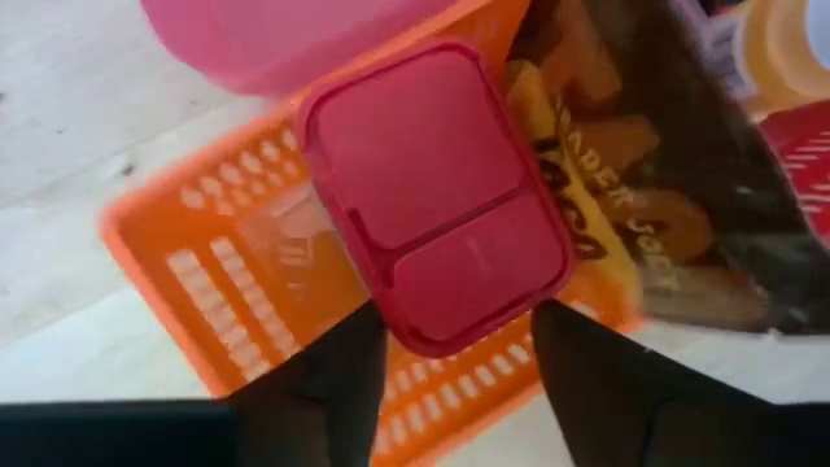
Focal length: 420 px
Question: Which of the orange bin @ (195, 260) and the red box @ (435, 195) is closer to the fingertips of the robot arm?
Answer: the red box

